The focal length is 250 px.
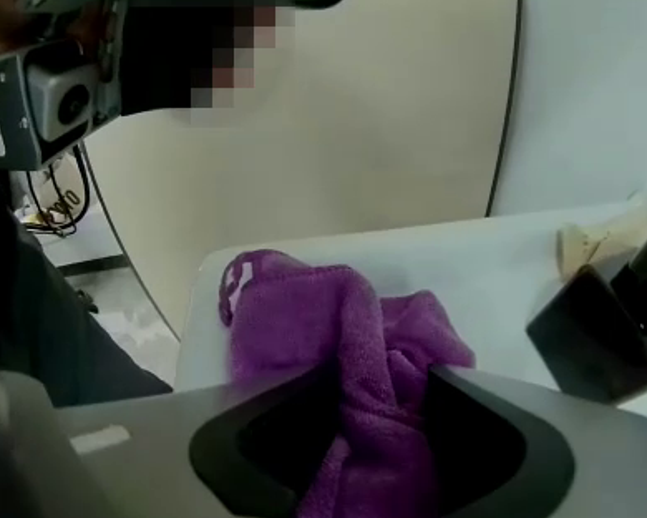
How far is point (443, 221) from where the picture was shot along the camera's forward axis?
21.05 inches

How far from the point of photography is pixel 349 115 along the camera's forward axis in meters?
0.42

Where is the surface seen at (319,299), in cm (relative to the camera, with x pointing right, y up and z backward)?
(-0.2, -1.8, -11.3)

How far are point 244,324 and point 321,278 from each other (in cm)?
4.3

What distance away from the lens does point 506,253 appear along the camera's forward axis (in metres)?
0.15

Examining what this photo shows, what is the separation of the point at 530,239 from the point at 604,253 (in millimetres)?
60

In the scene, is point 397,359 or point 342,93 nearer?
point 397,359

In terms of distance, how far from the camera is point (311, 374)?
92mm

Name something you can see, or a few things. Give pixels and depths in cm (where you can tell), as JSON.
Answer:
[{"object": "cloth", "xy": [344, 366], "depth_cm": 10.0}, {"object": "dispenser", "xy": [622, 314]}]

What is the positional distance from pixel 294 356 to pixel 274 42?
1.588 feet

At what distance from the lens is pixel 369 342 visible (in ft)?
0.33

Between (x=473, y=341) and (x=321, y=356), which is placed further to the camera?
(x=473, y=341)

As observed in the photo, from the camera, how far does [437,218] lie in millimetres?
532

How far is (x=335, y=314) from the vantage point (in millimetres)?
111

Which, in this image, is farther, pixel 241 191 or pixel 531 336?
pixel 241 191

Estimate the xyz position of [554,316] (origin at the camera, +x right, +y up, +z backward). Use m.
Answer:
(0.121, -0.034, -0.097)

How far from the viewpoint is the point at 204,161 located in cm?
48.5

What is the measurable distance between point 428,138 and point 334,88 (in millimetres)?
205
